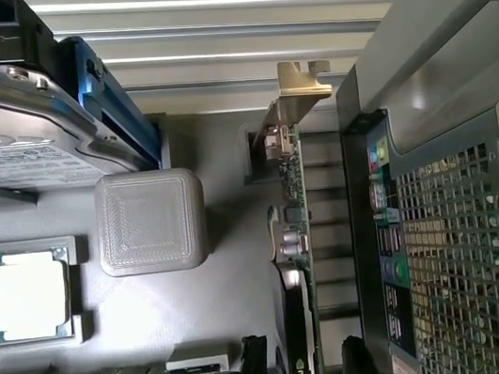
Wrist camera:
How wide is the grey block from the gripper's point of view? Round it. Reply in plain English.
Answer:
Maybe 3 centimetres.
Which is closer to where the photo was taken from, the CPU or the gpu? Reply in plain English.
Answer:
The gpu is nearer.
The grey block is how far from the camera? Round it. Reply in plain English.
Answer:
Depth: 10 centimetres.
